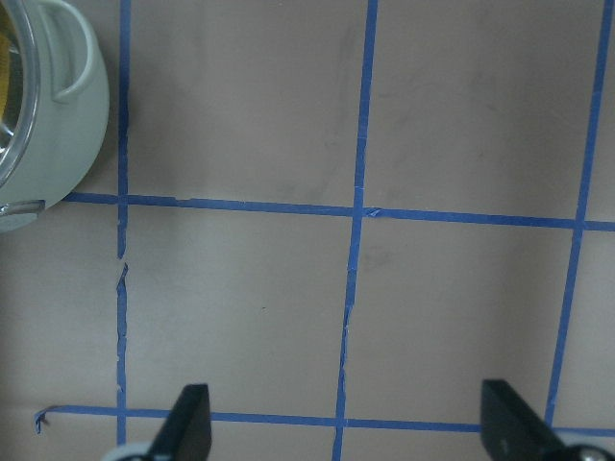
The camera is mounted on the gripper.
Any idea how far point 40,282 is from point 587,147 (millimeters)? 585
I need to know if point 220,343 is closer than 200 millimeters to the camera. no
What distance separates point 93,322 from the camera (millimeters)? 476
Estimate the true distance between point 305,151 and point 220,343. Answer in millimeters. 224
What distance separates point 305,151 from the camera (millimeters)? 451
